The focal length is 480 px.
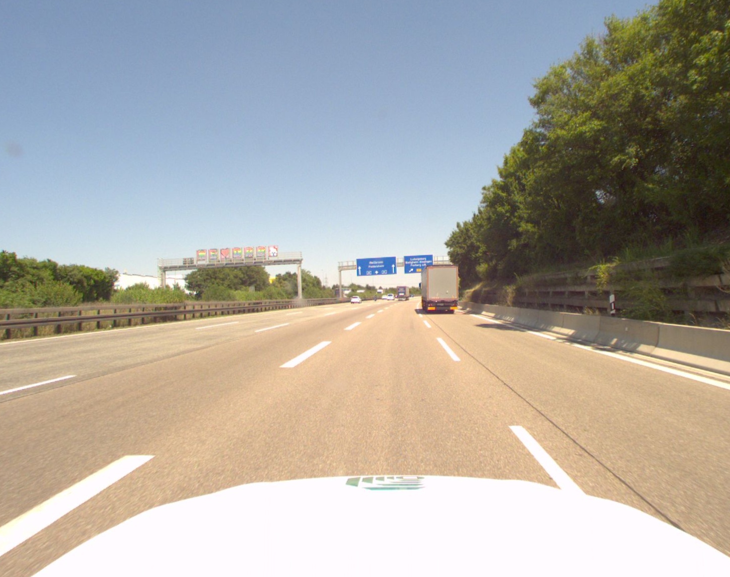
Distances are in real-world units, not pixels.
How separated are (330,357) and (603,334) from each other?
8.55 meters

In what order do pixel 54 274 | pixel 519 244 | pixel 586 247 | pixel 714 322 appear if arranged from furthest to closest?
pixel 54 274 > pixel 519 244 > pixel 586 247 > pixel 714 322

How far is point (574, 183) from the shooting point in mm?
19702

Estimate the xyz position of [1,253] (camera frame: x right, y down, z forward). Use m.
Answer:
(-34.75, -3.27, 47.47)

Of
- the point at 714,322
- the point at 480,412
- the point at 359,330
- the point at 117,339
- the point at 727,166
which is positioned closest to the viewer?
the point at 480,412

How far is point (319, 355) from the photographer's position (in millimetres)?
12794

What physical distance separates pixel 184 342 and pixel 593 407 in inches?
558

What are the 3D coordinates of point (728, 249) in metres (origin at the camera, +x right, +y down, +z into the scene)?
(8.41, -0.89, 10.92)

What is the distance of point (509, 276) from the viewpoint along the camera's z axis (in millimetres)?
42384

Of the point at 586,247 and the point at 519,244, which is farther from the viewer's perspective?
the point at 519,244

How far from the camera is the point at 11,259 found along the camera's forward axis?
4901cm

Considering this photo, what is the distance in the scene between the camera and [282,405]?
692 centimetres

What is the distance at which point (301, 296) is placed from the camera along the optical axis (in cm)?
7288

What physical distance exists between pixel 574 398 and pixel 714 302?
6.94 meters

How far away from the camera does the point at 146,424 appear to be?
598 cm

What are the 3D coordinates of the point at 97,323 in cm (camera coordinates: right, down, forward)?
(-1290, 168, 2377)

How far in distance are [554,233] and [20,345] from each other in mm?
25818

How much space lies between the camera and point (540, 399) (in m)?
7.06

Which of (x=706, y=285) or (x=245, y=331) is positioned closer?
(x=706, y=285)

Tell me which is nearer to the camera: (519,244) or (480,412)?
(480,412)

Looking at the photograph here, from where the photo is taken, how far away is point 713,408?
6.26m

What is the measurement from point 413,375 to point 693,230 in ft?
36.8

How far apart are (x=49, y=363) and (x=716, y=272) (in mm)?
16324
